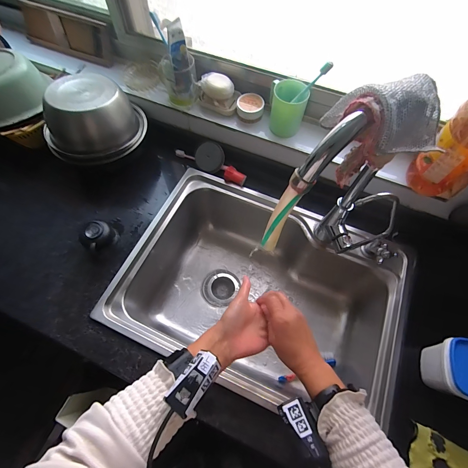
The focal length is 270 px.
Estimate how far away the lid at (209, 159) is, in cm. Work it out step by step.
Endpoints: (210, 141), (211, 174)
Actual size ≈ 9.0 cm
Apparent size = √((211 - 210)² + (174 - 141)²) = 33 px
Depth = focal length · actual size / apparent size = 270 · 9.0 / 33 = 73.6 cm
